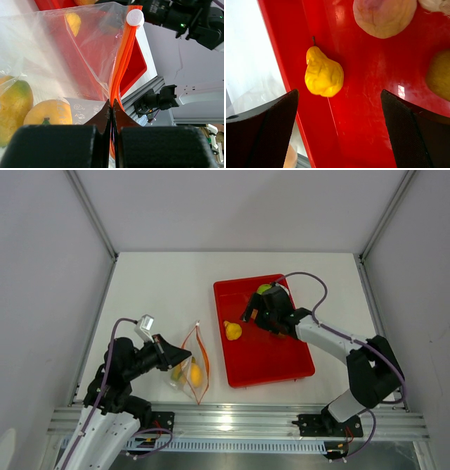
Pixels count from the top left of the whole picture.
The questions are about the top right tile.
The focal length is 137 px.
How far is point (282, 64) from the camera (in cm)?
20.7
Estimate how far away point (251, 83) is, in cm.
41.3
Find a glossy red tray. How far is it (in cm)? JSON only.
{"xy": [366, 105], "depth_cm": 22.6}
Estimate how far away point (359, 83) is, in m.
0.221
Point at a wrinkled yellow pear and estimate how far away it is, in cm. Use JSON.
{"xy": [323, 75], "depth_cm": 19.2}
